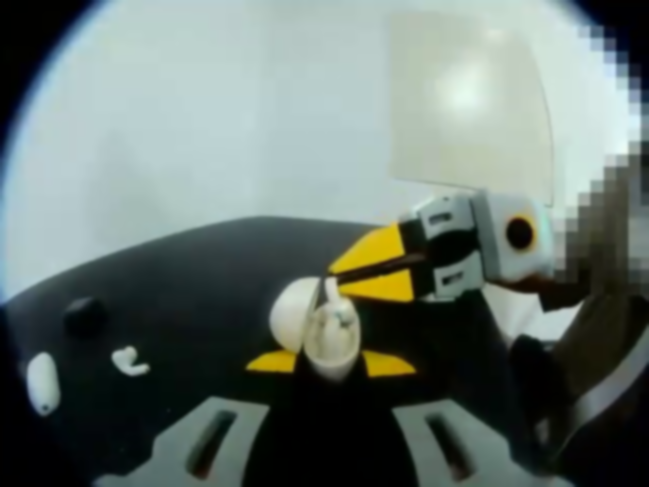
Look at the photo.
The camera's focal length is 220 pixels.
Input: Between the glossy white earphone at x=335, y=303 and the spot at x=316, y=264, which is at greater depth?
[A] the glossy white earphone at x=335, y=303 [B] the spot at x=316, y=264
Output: B
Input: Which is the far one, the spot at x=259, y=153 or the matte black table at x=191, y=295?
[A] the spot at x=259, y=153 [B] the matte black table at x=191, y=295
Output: A
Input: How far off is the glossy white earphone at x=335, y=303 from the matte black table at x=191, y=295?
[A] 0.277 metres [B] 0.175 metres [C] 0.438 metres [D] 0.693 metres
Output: B
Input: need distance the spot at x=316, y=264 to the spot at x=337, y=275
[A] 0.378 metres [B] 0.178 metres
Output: B
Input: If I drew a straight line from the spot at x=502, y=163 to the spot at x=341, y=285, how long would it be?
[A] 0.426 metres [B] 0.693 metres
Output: B
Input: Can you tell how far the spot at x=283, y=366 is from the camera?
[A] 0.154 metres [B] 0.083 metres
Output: B
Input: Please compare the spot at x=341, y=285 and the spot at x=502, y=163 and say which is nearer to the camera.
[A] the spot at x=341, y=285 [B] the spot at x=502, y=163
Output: A
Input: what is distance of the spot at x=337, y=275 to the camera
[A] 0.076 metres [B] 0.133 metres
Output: B
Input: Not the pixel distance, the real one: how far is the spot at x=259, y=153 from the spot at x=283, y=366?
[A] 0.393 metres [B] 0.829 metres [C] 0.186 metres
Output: B
